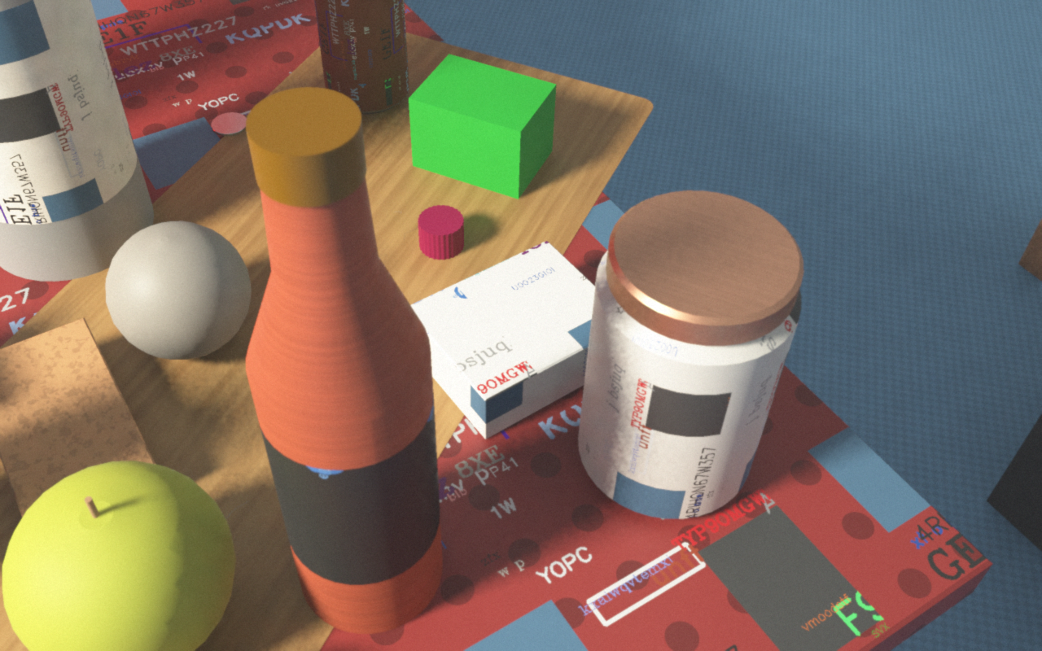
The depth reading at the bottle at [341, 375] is 32 cm.
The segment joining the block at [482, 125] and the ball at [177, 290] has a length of 20 cm.
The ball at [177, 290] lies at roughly 47 cm from the camera.
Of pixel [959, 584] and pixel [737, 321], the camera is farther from pixel [959, 584].
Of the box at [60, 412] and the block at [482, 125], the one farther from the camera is the block.
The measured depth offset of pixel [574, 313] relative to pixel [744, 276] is 12 cm.
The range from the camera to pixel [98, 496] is 38 cm.
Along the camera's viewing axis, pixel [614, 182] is 178 cm out.
